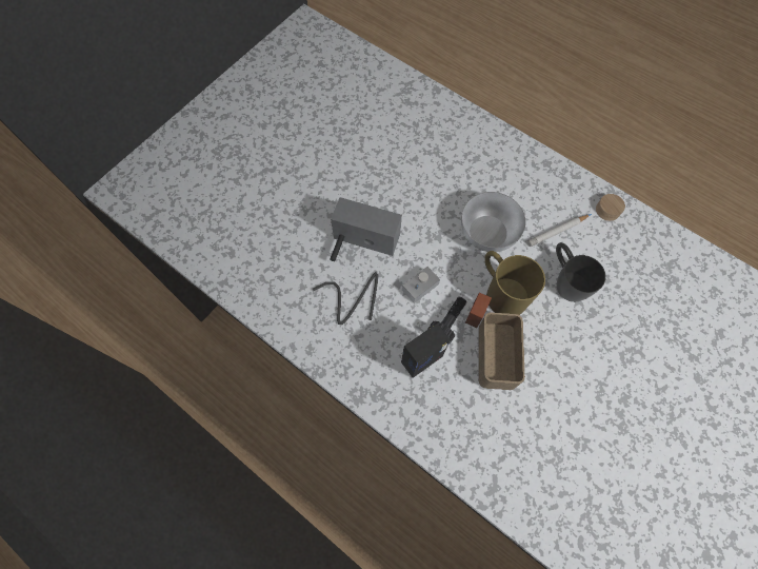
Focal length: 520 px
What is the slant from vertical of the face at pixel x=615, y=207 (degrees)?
90 degrees
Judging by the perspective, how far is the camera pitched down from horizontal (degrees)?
68 degrees
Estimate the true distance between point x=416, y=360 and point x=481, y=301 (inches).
6.9 inches
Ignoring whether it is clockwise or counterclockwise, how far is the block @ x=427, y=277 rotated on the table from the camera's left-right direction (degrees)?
39 degrees
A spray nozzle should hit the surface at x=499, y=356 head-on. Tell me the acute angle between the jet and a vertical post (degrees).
0 degrees
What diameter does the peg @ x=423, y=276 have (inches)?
0.7 inches
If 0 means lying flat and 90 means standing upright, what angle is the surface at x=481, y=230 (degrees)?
0 degrees
